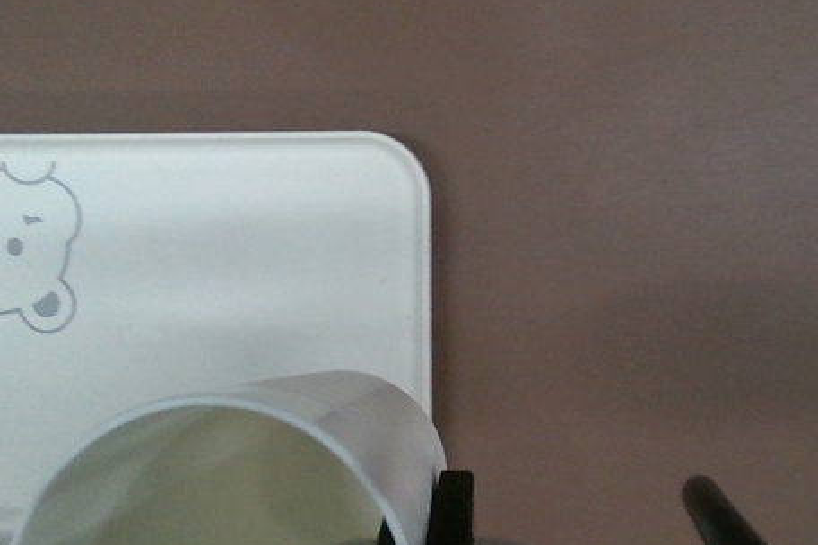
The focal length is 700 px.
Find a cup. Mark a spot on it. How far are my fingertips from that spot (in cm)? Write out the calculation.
Where the fingertips would meet: at (432, 506), depth ≈ 16.4 cm
Cup: at (271, 474), depth ≈ 21.4 cm
Ahead = object depth - fingertip depth = 21.4 - 16.4 = 5.0 cm
Right of the fingertips ≈ -5.3 cm
Down from the fingertips ≈ 0.8 cm
Total distance = √(ahead² + right² + down²) = √(5.0² + (-5.3)² + 0.8²) = 7.3 cm
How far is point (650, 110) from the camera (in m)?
0.344
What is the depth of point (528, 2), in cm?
34.2
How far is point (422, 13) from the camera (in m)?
0.344
